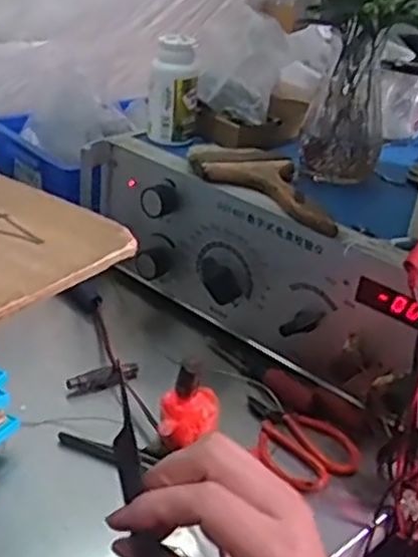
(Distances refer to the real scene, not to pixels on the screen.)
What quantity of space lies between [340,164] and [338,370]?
203mm

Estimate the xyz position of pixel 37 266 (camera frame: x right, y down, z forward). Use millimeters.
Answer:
(-84, -6, 350)

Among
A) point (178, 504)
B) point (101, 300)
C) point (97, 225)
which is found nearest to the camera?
point (178, 504)

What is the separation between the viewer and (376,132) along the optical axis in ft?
2.272

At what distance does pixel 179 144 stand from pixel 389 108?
0.840 feet

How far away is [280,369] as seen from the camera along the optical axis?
663 millimetres

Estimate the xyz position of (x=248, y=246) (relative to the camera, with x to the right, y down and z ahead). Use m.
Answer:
(0.037, -0.030, 0.668)

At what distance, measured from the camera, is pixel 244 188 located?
2.159ft

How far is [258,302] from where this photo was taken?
67.9 centimetres

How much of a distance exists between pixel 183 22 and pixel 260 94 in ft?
1.209

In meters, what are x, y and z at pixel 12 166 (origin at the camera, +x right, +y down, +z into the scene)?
(-0.257, -0.147, 0.925)

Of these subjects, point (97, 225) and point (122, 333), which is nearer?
point (97, 225)

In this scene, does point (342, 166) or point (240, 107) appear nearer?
point (342, 166)

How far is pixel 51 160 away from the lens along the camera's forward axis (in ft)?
2.829

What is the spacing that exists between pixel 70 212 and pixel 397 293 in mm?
293

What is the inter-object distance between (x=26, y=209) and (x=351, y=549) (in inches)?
13.39

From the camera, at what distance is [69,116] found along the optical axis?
0.865 metres

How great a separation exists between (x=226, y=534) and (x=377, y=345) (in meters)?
0.326

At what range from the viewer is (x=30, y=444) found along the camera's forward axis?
1.879ft

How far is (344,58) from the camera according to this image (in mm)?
672

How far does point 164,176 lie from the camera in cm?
70.5

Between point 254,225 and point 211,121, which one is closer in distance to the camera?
point 254,225

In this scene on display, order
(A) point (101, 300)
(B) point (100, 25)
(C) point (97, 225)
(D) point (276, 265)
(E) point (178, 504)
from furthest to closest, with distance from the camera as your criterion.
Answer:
(B) point (100, 25)
(A) point (101, 300)
(D) point (276, 265)
(C) point (97, 225)
(E) point (178, 504)
